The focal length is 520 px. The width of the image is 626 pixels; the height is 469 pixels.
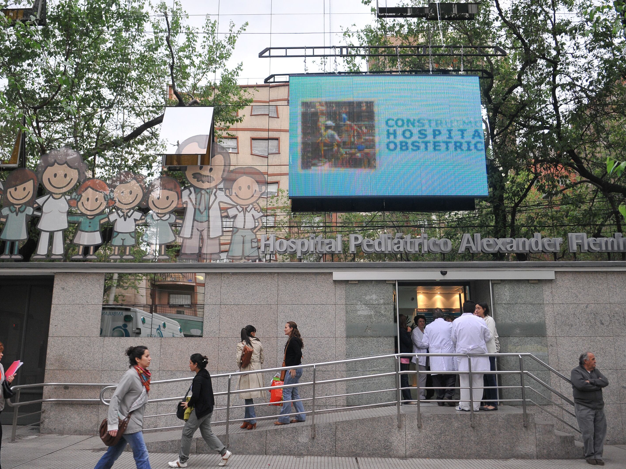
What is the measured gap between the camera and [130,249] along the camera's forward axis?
11433 millimetres

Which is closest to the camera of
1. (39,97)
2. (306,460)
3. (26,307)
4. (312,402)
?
(306,460)

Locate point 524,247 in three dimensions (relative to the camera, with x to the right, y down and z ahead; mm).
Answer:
(4550, 282, 11072)

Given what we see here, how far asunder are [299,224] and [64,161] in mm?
5743

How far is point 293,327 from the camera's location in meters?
8.95

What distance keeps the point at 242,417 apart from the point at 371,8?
45.1 feet

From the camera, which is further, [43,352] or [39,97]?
[39,97]

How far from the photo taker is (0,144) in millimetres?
12989

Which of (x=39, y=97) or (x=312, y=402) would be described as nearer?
(x=312, y=402)

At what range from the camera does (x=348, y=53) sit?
1715 cm

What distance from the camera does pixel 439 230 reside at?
13970 millimetres

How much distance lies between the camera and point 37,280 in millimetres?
11728

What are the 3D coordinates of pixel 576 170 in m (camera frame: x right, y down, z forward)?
(7.43, -1.80, 14.49)

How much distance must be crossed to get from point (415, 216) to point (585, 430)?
9.85 meters

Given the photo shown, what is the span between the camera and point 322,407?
33.0ft

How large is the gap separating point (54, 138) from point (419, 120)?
10.9m

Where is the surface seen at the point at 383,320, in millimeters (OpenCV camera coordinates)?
(1453, 1758, 10546)

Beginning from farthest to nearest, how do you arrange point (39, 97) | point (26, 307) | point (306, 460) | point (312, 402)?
point (39, 97), point (26, 307), point (312, 402), point (306, 460)

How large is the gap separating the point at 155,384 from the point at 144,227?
3.53 metres

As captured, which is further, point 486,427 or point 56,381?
point 56,381

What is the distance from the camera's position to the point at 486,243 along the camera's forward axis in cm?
1119

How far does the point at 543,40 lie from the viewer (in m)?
14.3

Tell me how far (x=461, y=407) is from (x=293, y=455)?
2.85 metres
